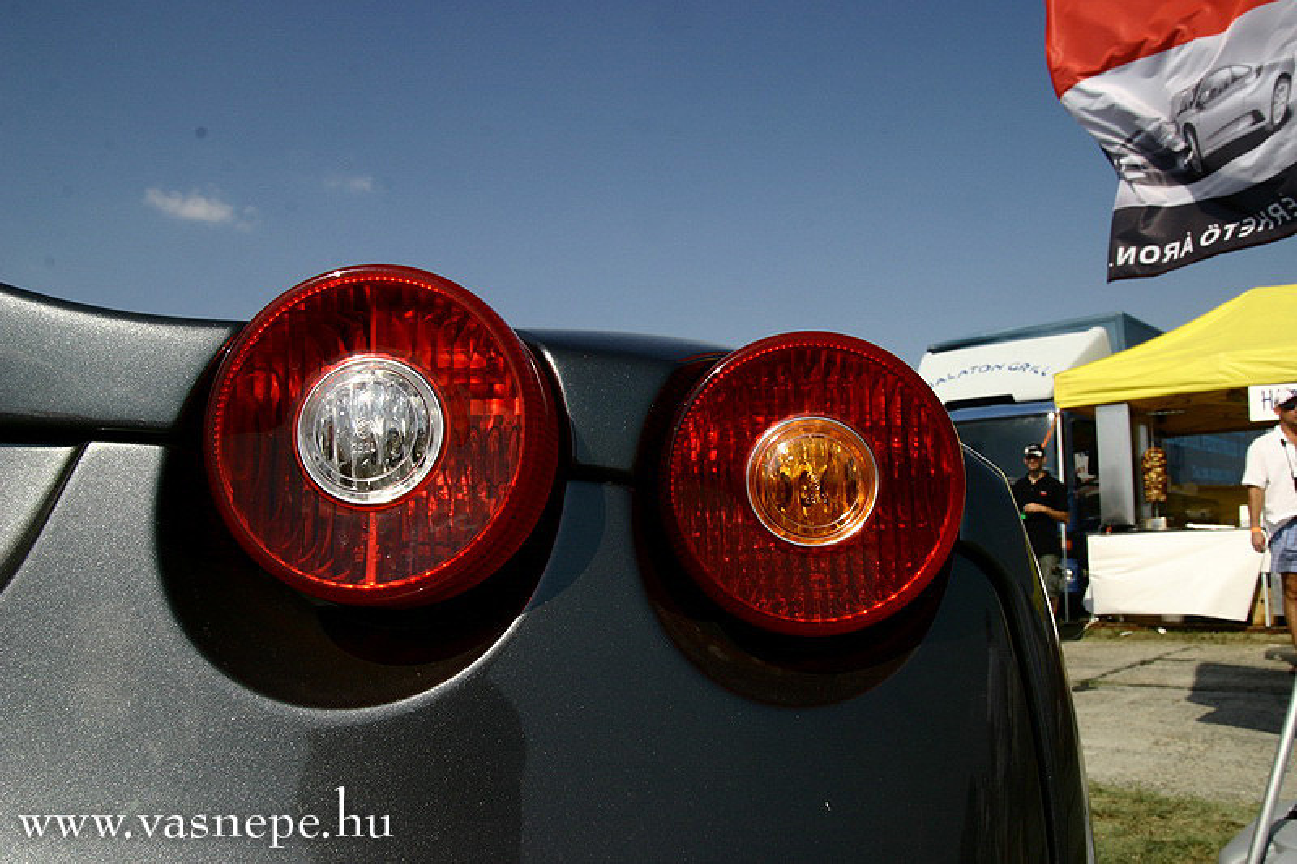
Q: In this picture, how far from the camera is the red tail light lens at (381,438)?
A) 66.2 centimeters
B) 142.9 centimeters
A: A)
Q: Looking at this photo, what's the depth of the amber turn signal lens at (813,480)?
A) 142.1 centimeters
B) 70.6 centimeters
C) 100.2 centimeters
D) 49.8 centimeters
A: B)
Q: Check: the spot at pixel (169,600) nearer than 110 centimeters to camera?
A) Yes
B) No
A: A)
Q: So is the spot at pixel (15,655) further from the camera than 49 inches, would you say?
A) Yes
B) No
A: B)
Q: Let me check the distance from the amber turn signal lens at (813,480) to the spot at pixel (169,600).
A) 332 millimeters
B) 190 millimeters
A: A)
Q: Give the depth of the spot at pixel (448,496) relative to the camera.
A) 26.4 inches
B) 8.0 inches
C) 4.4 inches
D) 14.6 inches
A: A)
